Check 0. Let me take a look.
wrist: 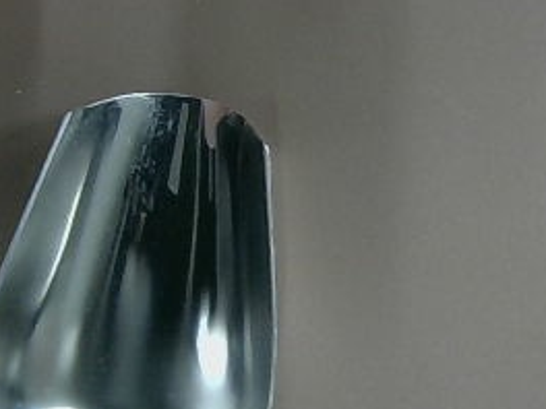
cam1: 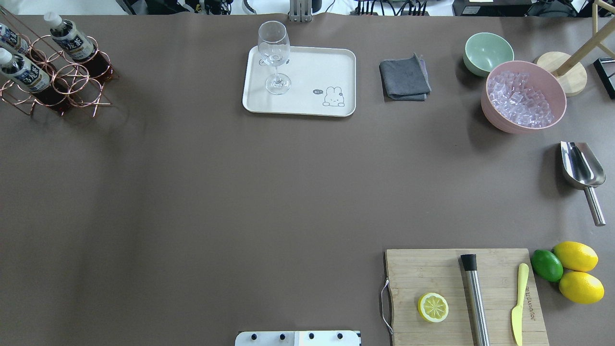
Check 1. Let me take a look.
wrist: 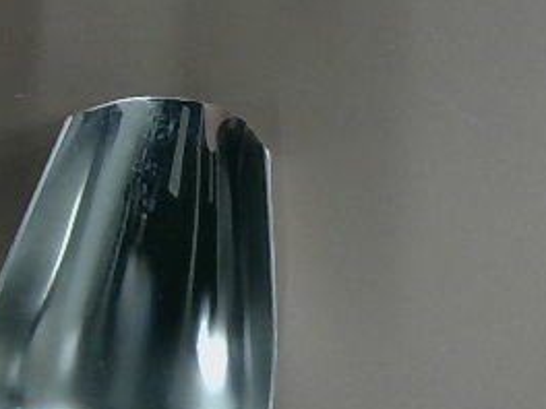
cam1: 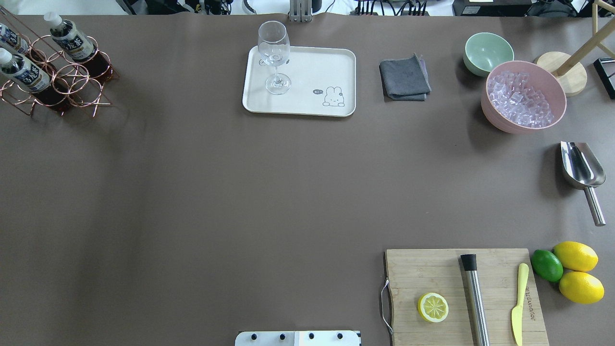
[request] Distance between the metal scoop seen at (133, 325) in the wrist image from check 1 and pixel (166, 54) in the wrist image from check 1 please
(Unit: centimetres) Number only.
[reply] 9.7
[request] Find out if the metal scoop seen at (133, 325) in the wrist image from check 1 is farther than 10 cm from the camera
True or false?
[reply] true
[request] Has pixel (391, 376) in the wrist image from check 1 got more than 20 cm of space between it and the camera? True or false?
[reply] true
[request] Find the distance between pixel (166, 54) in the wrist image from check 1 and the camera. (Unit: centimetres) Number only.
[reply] 35.3
